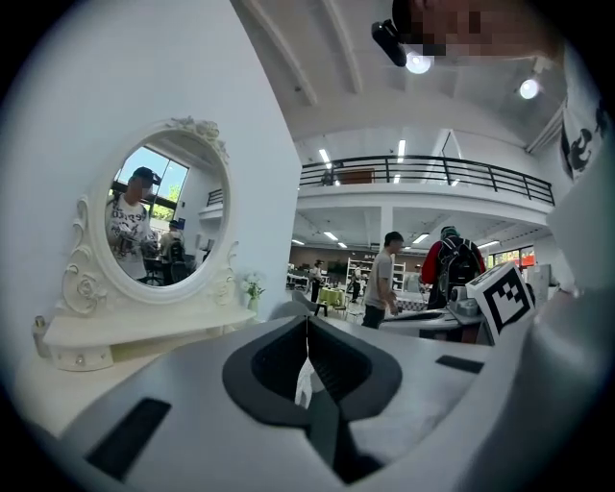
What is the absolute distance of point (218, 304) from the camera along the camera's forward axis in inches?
22.58

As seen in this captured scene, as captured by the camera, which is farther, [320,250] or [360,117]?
[320,250]

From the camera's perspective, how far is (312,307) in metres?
1.704

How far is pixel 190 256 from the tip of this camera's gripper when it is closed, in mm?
602

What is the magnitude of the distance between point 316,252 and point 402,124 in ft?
16.664

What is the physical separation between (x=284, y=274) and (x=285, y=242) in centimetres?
26.2

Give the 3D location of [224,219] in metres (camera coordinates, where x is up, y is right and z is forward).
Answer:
(0.119, -0.375, 0.604)

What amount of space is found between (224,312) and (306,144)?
5.592 metres

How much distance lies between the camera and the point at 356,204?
287.9cm

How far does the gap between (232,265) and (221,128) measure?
65.9cm

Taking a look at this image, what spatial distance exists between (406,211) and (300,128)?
4028 millimetres

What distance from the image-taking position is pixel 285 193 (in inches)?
43.71

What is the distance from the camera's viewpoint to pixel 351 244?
201.73 inches

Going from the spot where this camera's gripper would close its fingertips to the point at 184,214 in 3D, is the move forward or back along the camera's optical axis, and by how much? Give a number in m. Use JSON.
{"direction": "forward", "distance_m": 0.355}

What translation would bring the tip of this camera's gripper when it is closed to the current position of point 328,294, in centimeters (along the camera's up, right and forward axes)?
(-130.9, 58.6, 379.8)

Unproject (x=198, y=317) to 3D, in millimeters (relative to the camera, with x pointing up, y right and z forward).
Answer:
(-274, -412, 444)

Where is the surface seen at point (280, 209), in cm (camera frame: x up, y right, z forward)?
(27.4, -19.8, 105.0)

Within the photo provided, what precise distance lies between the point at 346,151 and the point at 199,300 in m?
5.533

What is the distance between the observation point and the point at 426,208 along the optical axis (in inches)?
89.37

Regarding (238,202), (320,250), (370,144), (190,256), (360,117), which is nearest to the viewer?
(190,256)

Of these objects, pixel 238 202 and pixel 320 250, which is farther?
pixel 320 250

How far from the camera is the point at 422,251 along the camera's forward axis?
4.409m

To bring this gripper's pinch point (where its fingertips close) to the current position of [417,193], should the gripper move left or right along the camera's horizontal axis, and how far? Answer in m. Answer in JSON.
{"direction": "right", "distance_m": 2.130}

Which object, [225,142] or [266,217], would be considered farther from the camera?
[266,217]

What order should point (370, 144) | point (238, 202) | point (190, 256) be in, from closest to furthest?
1. point (190, 256)
2. point (238, 202)
3. point (370, 144)

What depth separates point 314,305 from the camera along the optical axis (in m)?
1.734

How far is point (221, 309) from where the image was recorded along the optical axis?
571 mm
